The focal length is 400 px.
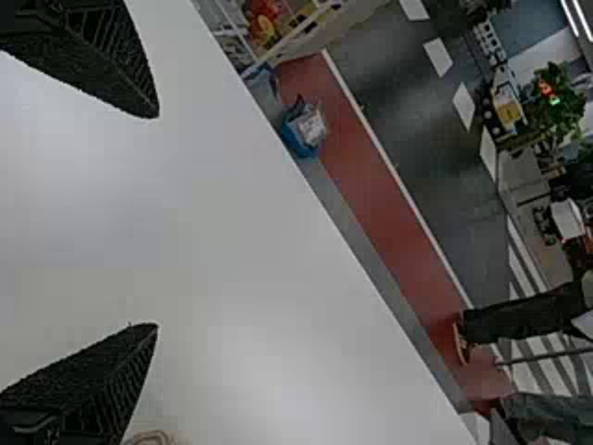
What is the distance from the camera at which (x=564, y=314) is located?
260.1 centimetres

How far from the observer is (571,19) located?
6644mm

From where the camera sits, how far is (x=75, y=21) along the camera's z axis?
124 mm

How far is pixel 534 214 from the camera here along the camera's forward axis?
6.25 m

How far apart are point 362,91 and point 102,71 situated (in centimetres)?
323.4

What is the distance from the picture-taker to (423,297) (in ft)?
8.79

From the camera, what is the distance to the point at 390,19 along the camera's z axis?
4.61 metres

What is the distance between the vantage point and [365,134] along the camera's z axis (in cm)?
295.1

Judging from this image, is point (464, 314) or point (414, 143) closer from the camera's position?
point (464, 314)

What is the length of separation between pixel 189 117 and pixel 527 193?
711.1 centimetres

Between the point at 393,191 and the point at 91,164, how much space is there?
2.79 m

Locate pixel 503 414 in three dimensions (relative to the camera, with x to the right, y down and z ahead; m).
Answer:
(1.518, 1.410, 2.847)

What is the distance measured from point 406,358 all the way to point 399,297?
2.01 metres

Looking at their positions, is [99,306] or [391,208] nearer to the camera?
[99,306]

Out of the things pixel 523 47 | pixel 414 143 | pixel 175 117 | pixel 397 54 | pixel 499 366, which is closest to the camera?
pixel 175 117

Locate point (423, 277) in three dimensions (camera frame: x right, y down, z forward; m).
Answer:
(0.901, 0.387, 2.795)

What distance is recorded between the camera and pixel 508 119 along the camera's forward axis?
6512 mm

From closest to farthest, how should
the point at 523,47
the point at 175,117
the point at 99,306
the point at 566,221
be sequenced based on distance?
the point at 99,306 → the point at 175,117 → the point at 566,221 → the point at 523,47

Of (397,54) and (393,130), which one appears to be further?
(397,54)

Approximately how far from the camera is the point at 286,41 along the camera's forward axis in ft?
4.13

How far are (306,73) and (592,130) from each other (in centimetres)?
653.0

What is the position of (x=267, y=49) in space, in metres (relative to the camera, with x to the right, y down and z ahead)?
(-0.098, -0.604, 1.398)
